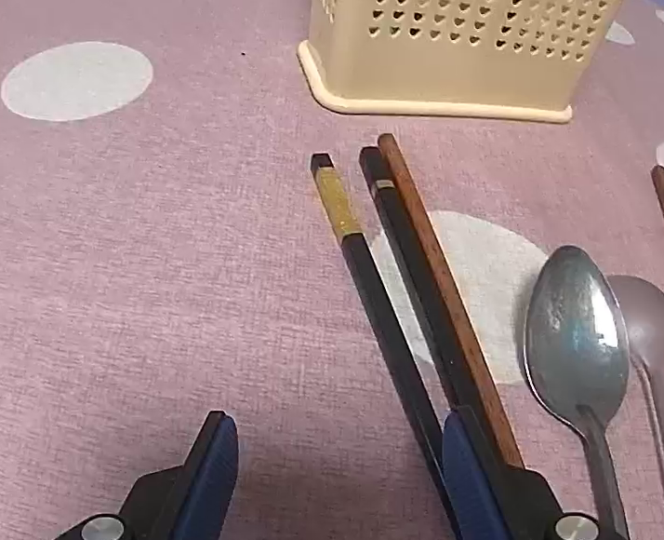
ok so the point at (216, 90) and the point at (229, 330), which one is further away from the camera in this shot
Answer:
point at (216, 90)
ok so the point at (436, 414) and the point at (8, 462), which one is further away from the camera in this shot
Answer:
point at (436, 414)
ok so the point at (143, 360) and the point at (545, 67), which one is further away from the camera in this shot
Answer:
point at (545, 67)
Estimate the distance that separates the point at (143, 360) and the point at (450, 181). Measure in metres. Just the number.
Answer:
0.13
